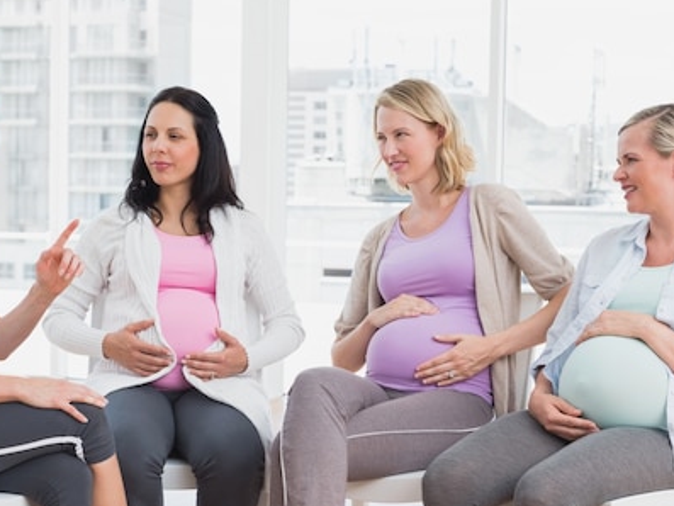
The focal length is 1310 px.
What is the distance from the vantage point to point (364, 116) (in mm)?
5653

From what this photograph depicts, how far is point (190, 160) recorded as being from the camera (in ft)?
9.41

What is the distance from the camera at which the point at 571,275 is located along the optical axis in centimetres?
280

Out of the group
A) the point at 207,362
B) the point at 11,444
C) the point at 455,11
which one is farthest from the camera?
the point at 455,11

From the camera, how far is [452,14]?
5.45m

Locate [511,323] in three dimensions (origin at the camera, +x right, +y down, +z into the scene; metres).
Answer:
(0.37, 0.15, 2.80)

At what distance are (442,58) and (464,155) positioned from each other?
105 inches

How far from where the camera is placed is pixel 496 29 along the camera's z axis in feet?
17.3

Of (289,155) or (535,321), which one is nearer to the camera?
(535,321)

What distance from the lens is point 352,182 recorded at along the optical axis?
567 cm

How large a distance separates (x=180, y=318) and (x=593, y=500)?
954 millimetres

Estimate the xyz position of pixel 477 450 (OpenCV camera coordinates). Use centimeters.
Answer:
(26, 36, 242)

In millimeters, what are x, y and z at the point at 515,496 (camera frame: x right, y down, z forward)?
(309, 422, 2286)

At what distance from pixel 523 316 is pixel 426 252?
253 millimetres

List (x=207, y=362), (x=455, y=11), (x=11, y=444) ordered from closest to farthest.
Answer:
(x=11, y=444) < (x=207, y=362) < (x=455, y=11)

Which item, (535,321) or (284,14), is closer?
(535,321)

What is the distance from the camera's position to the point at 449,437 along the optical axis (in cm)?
258

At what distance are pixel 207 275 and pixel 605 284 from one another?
837 millimetres

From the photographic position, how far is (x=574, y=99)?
5.33 m

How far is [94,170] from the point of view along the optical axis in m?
6.10

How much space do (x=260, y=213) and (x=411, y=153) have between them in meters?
2.73

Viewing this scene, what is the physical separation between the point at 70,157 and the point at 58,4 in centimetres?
71

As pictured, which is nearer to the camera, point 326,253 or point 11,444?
point 11,444
